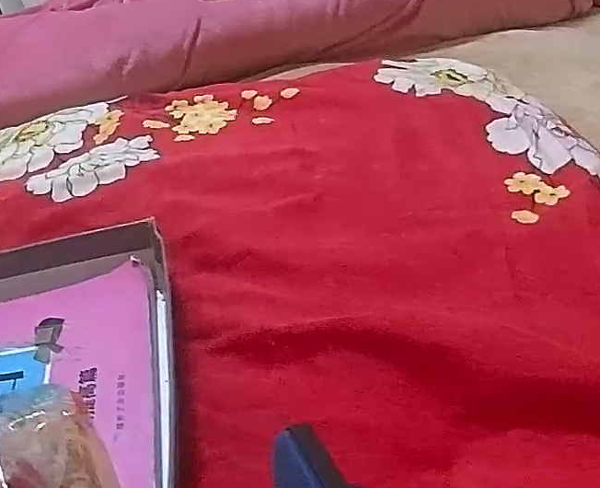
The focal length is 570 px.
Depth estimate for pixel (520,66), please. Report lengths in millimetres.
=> ~623 mm.
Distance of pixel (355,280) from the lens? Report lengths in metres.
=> ~0.285 m.
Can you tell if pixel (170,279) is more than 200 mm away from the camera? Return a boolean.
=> True
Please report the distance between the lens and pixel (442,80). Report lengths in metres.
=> ~0.490 m.
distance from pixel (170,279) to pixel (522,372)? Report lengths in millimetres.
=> ~200 mm.
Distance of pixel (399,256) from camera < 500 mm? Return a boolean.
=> True
